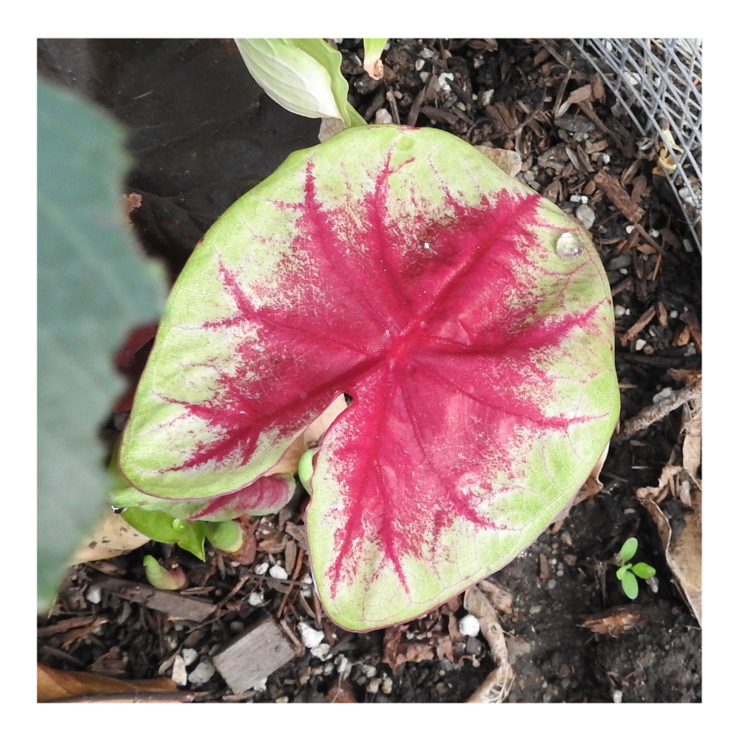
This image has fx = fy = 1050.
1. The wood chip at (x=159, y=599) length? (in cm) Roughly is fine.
4 cm
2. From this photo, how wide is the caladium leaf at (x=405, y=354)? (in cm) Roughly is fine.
13 cm
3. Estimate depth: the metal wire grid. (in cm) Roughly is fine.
33 cm
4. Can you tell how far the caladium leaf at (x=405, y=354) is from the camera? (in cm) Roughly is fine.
27 cm
